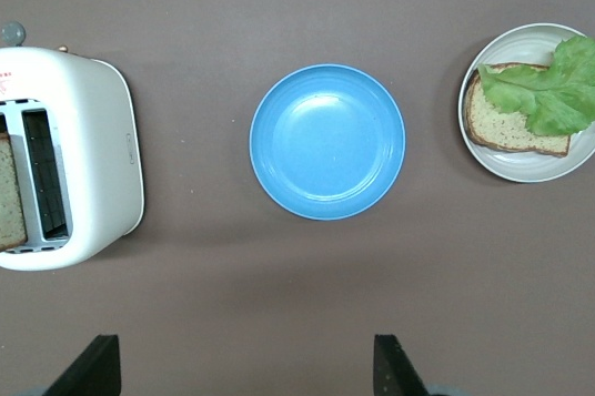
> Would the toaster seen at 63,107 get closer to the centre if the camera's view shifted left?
Yes.
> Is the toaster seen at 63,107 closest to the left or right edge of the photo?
Left.
